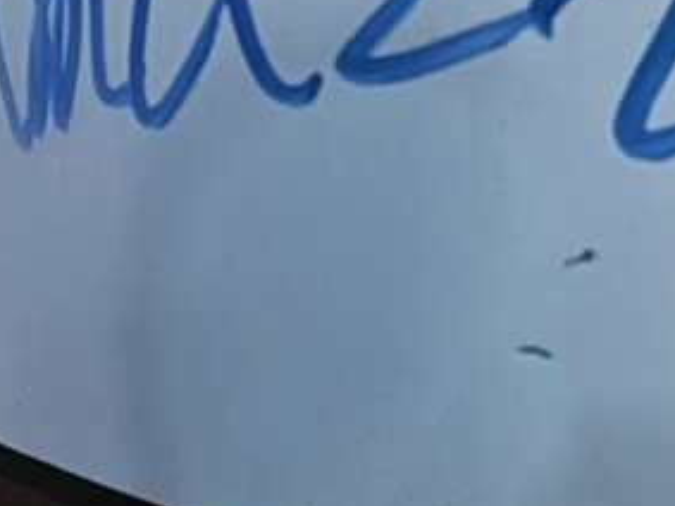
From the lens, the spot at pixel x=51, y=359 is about 10.7 cm away.
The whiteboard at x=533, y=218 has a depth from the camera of 6.8 cm.
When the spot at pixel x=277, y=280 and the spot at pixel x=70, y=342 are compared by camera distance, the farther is the spot at pixel x=70, y=342.
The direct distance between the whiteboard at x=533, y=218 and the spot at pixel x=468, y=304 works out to 1.0 cm.
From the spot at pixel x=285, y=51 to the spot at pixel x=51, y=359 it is 5.7 cm.
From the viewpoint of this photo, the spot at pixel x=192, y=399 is 9.5 cm away.
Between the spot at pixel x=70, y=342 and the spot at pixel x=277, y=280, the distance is 3.7 cm.
